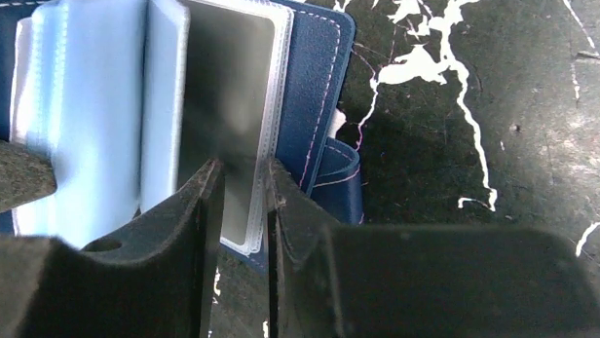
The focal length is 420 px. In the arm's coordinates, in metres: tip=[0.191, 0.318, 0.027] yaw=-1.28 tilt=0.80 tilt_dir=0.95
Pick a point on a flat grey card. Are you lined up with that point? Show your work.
Flat grey card: at (226, 104)
Going straight down, the gripper lands at: (240, 168)
Offset right in the image ≈ -0.003 m
Offset up in the image ≈ 0.024 m
Image right, in the arm's axes = (cos(yaw), sin(yaw)) = (cos(-1.28), sin(-1.28)) = (0.287, -0.958)
Image up, in the arm's axes = (-sin(yaw), cos(yaw)) = (0.958, 0.287)
Move = offset right × image right + offset up × image up = -0.003 × (0.287, -0.958) + 0.024 × (0.958, 0.287) = (0.022, 0.010) m
Target = tip + move = (0.191, 0.318) + (0.022, 0.010) = (0.213, 0.328) m
Length of the move = √(0.022² + 0.010²) = 0.024 m
Lined up (within 0.02 m)? 0.024 ≥ 0.02, so no
